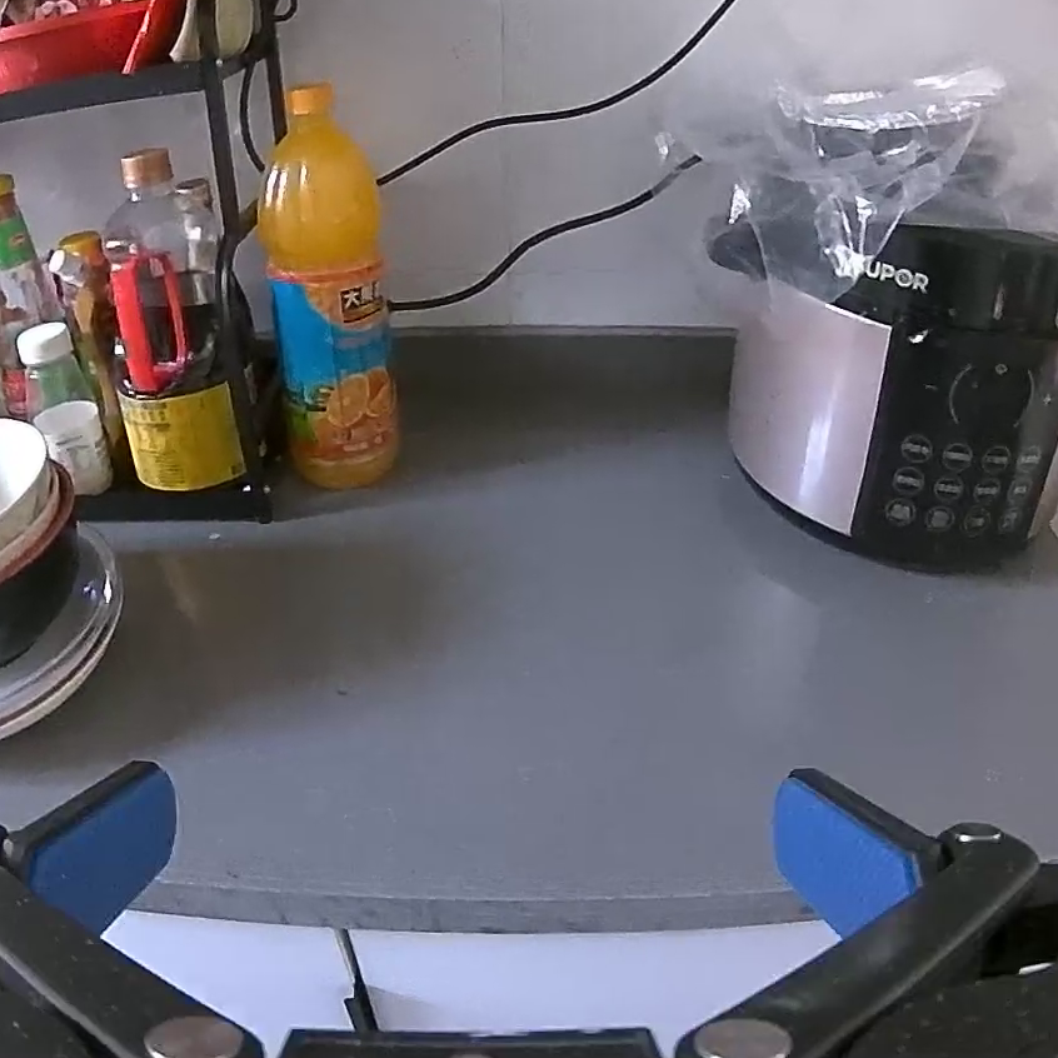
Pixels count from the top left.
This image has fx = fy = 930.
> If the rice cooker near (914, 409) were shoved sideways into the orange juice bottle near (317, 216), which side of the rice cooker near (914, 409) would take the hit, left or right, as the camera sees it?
left
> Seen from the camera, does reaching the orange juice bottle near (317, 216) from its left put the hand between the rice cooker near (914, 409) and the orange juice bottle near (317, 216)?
no
